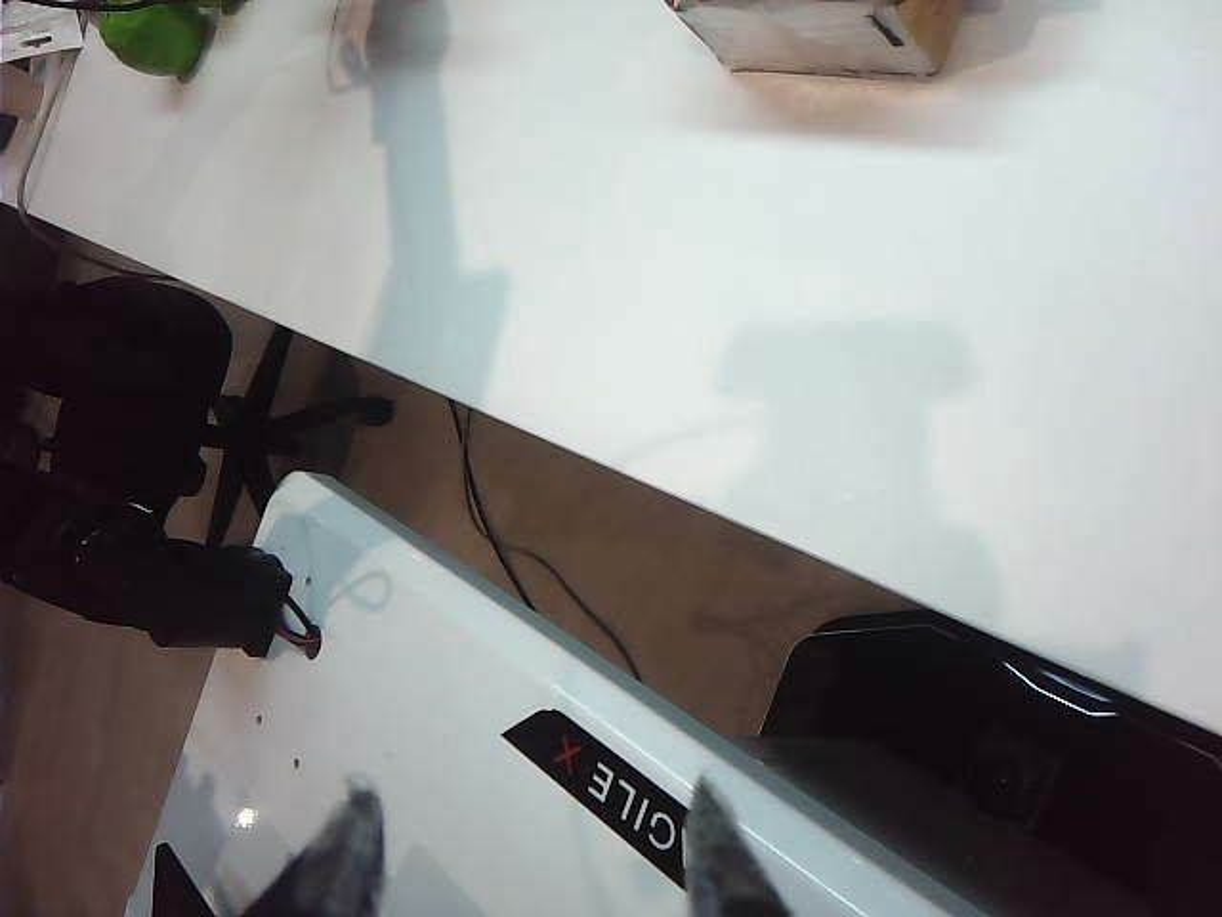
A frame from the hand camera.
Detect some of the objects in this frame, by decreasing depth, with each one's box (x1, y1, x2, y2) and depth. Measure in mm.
1. black office chair: [204, 327, 393, 546]; 2052 mm
2. cardboard box: [668, 0, 962, 76]; 312 mm

